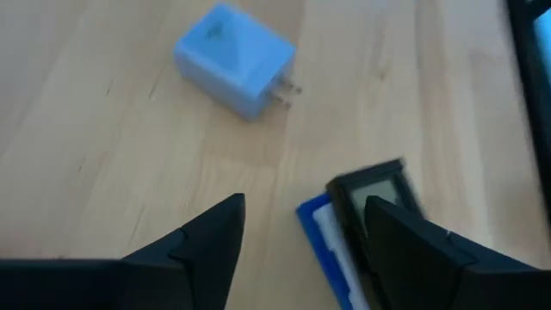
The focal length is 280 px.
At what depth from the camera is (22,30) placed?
170 mm

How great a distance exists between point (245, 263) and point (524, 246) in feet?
0.592

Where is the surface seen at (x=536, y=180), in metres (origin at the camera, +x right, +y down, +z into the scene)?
(0.188, 0.016, 0.200)

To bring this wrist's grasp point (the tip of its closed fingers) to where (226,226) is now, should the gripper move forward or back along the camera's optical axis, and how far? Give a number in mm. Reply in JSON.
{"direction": "back", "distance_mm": 28}

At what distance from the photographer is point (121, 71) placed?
17.2cm

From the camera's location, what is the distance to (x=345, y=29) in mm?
218

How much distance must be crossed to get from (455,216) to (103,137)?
0.219 m

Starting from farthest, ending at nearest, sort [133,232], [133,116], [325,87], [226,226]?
[325,87] → [133,116] → [133,232] → [226,226]

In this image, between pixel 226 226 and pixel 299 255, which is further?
pixel 299 255

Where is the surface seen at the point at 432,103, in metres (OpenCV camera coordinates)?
(0.116, -0.041, 0.208)

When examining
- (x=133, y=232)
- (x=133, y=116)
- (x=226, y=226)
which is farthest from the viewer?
(x=133, y=116)

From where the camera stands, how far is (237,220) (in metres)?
0.093

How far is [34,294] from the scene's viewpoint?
0.121ft

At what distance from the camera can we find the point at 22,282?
0.036m

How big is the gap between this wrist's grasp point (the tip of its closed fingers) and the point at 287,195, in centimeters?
5.4

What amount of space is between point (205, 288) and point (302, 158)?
0.115 meters

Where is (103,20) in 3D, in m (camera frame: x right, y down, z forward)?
(-0.116, -0.091, 0.183)

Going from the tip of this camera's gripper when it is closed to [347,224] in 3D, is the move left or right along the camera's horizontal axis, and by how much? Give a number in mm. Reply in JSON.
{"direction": "right", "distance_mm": 20}

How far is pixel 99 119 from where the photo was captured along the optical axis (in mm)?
159

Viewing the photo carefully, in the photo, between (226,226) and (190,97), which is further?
(190,97)

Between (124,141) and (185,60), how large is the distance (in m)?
0.058

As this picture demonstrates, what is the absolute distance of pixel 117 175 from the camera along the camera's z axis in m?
0.150

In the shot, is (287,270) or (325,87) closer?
(287,270)

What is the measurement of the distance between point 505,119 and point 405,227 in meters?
0.206

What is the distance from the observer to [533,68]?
23.4 cm

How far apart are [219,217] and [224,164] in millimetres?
83

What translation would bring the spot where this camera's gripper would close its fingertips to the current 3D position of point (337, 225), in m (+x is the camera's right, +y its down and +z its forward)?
(0.017, 0.011, 0.017)
